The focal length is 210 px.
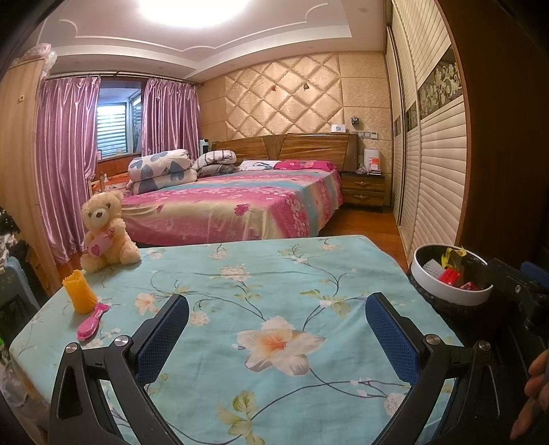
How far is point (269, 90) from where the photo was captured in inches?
107.53

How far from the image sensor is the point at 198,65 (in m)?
2.567

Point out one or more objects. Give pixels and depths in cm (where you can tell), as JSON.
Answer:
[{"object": "pink hairbrush", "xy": [92, 322]}, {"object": "louvred wardrobe", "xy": [434, 163], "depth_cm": 81.4}, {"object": "teddy bear", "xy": [105, 232], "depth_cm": 43.6}, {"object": "orange ribbed cup", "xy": [79, 291]}, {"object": "floral tablecloth", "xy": [261, 281], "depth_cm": 39.1}, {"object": "bed", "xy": [233, 201], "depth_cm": 97.8}]

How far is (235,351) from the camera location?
23.4 centimetres

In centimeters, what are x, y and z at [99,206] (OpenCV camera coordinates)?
(-45.6, -4.9, 42.7)

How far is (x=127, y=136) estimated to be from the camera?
9.104 feet

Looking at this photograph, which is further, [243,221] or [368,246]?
[243,221]

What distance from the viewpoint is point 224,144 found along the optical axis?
3.186m

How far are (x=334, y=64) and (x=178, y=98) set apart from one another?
2.362 metres

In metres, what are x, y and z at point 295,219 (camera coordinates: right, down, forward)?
(0.102, -0.015, 1.072)

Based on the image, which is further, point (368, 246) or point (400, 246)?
point (400, 246)

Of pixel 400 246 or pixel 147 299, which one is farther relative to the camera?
pixel 400 246

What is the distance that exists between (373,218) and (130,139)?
376.3cm

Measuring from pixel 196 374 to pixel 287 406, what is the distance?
11.2cm

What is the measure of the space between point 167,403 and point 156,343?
17.7 cm

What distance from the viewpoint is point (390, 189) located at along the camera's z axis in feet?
8.002

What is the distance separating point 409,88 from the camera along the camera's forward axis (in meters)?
1.171

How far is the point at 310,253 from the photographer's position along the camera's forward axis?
480 mm
